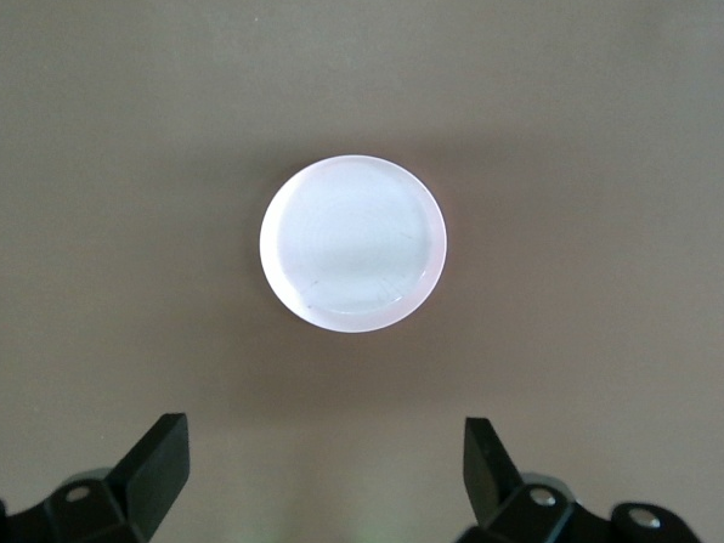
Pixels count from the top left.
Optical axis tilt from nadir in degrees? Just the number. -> 21
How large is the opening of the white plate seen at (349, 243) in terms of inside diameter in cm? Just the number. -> 18
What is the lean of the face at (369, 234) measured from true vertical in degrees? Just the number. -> 89
